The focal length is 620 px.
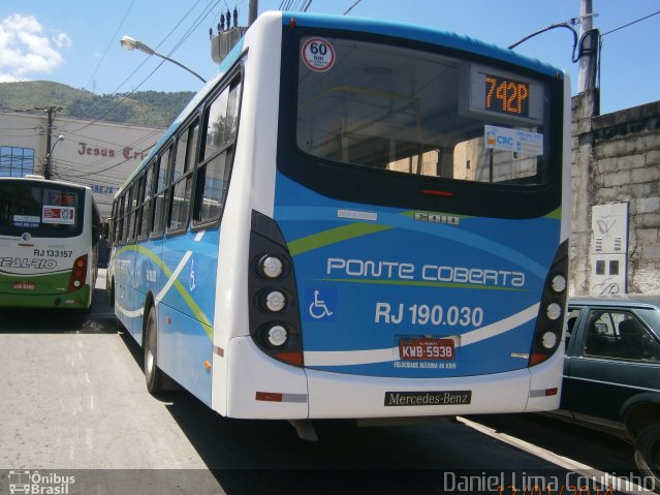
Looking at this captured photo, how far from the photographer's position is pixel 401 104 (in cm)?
433

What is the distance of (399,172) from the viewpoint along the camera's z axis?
4.21 meters

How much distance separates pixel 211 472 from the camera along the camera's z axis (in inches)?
188

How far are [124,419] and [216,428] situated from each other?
0.93 metres

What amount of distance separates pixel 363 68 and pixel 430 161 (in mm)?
795

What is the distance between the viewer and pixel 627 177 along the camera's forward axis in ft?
32.7

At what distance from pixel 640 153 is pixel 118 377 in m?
8.45

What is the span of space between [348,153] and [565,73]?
1.99 meters

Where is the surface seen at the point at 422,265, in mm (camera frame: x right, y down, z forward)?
(625, 118, 4171)

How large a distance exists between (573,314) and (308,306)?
3366mm

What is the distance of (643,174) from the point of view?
9.68 metres

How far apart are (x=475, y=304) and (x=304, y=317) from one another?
4.14 feet

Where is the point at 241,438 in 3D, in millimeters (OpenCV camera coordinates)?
(-820, 1765, 5731)

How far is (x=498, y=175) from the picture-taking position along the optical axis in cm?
456

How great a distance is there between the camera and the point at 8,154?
4646 centimetres

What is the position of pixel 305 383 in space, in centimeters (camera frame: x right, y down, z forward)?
(-15, 83, 378)

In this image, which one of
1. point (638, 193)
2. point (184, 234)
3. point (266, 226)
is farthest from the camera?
point (638, 193)

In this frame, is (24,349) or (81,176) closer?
(24,349)

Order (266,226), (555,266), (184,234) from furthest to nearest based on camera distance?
1. (184,234)
2. (555,266)
3. (266,226)

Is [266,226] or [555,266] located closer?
[266,226]

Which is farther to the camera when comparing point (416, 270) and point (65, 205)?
point (65, 205)

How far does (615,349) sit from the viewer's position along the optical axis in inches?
212

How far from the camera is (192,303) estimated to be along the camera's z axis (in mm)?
4813
